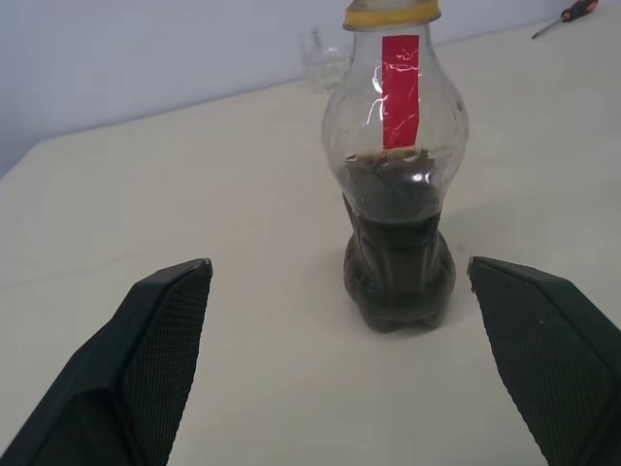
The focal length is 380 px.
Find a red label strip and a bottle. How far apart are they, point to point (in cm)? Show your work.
Red label strip: pixel (400, 49), depth ~ 13.4 cm
Bottle: pixel (395, 118), depth ~ 14.5 cm
Difference across the image ~ 2.2 cm
Depth difference = 14.5 - 13.4 = 1.1 cm
Distance = sqrt(difference across the image**2 + depth difference**2) = sqrt(2.2**2 + 1.1**2) = 2.5 cm
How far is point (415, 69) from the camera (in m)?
0.14
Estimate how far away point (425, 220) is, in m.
0.16
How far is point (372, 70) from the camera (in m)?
0.14
